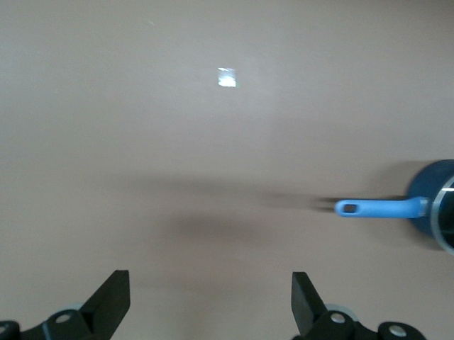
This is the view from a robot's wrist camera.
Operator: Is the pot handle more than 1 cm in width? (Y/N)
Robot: Y
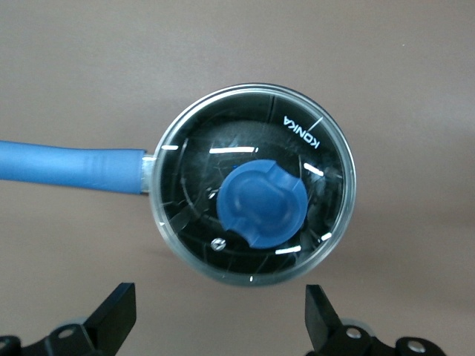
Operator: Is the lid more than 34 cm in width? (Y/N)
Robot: N
